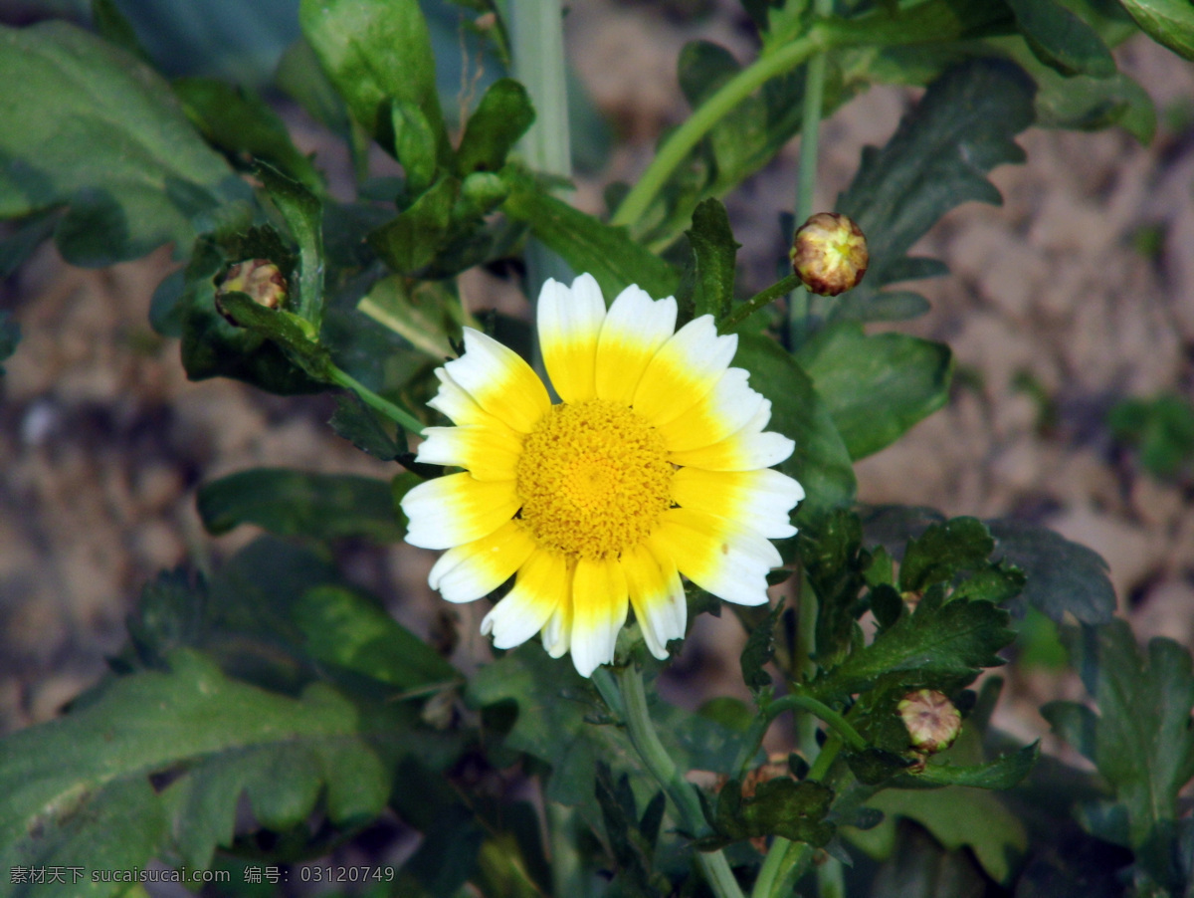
Looking at this photo, what's the depth of the flower disk florets near 592,479, in m?
=> 0.203 m
Please identify which of the surface at 440,174 and the surface at 464,551 is nearest the camera.
=> the surface at 464,551
From this vantage point, how far off is the daisy flower near 602,475, in m?
=> 0.204 m
For the surface at 895,14 and the withered bud near 830,253, whose distance to the camera is larger?
=> the surface at 895,14
How much distance separates the camera from the surface at 1092,56, in m?
=> 0.236 m
Distance from the surface at 1092,56 to the withered bud near 830,253, in m?
=> 0.065 m
